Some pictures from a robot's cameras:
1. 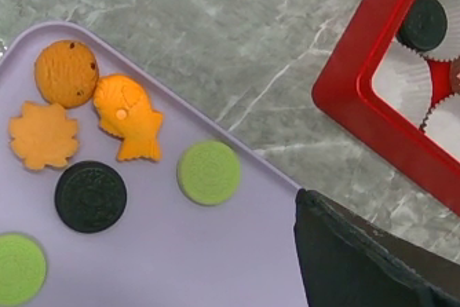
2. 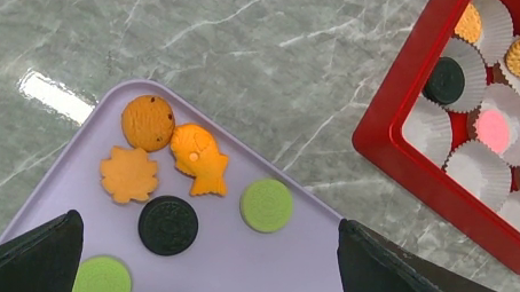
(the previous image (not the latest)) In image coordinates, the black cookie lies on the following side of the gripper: left.
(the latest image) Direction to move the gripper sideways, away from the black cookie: right.
